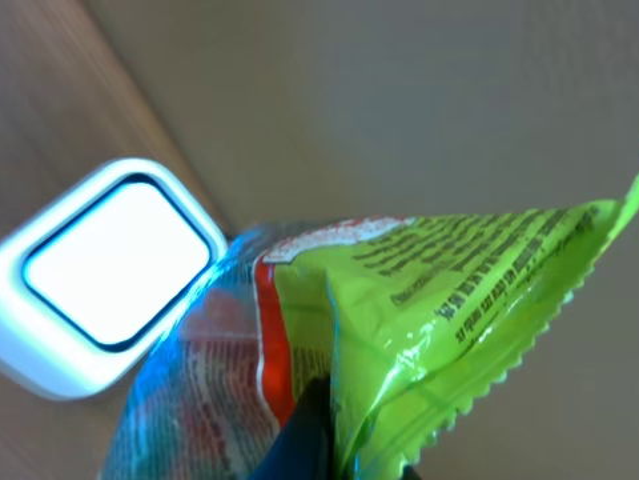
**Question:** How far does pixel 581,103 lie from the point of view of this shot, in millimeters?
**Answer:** Around 207 mm

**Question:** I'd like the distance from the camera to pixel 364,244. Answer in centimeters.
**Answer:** Around 10.8 cm

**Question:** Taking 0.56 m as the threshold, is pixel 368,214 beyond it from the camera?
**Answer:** No

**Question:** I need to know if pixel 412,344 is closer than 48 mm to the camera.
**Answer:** No

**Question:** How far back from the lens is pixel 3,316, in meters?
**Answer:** Around 0.209 m

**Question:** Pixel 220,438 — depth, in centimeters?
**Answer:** Around 11.0 cm

